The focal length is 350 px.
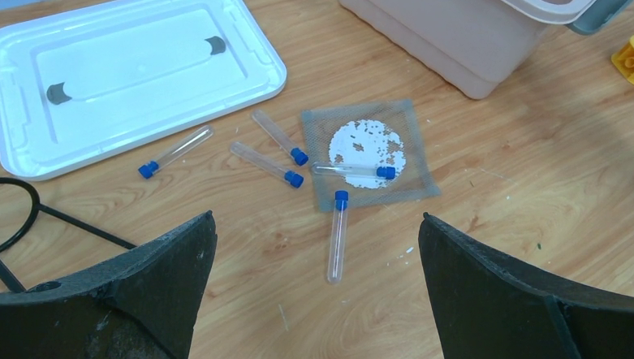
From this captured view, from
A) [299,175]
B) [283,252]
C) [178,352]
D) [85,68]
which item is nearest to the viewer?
[178,352]

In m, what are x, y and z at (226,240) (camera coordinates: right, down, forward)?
(-0.084, 0.056, 0.327)

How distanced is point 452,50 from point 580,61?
22.8 centimetres

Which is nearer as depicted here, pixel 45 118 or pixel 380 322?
pixel 380 322

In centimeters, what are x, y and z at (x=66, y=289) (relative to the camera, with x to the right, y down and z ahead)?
(-5.1, 2.2, 7.1)

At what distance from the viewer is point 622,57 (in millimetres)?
465

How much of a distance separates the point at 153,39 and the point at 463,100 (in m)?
0.387

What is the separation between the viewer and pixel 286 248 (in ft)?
1.070

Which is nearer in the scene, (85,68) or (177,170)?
(177,170)

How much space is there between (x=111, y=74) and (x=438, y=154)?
1.256ft

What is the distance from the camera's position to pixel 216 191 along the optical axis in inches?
13.73

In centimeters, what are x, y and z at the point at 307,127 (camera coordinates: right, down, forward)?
(-1.1, -5.7, 38.6)

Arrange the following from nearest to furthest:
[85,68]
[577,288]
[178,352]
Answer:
[577,288] → [178,352] → [85,68]

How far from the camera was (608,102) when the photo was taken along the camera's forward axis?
44.1 centimetres

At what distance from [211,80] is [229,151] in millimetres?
98

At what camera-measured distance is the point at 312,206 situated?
348 mm

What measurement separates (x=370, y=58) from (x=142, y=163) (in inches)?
11.67

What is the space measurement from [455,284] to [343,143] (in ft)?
0.927

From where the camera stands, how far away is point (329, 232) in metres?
0.336

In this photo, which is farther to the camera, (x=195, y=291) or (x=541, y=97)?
(x=541, y=97)

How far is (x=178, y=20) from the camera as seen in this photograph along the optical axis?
1.477 ft

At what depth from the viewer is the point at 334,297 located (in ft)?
1.014

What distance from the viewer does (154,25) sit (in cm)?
44.3
